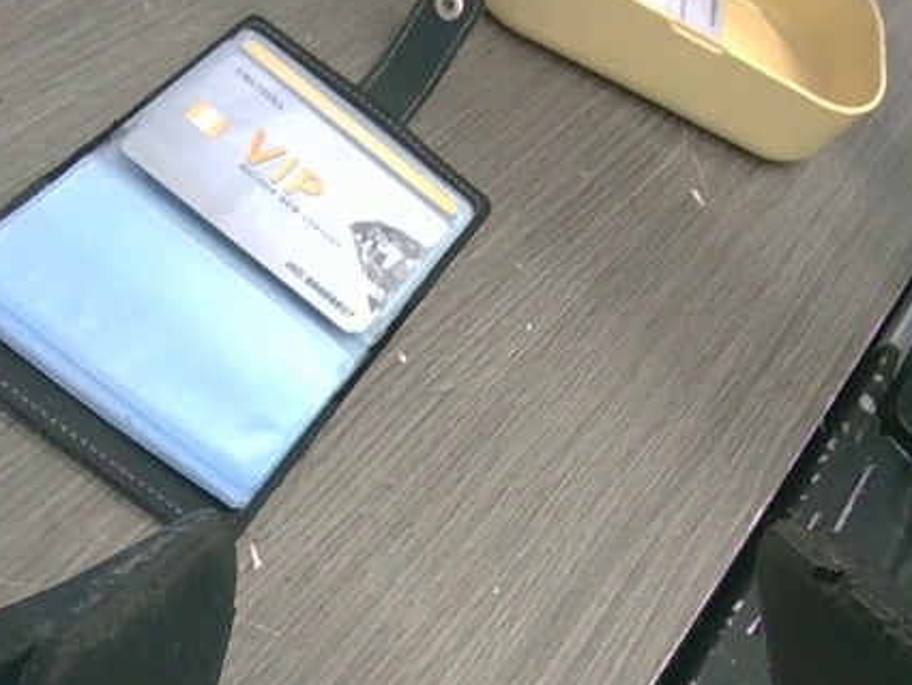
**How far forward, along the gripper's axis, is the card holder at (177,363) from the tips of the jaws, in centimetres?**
The card holder at (177,363) is 9.0 centimetres ahead.

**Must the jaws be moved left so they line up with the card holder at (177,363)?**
yep

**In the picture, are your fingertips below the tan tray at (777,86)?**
Yep.

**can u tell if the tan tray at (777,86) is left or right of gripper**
Right, no doubt.

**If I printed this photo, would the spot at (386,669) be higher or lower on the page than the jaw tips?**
The spot at (386,669) is lower in the photo.

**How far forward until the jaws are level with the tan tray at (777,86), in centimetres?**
25.3 centimetres from the fingertips.

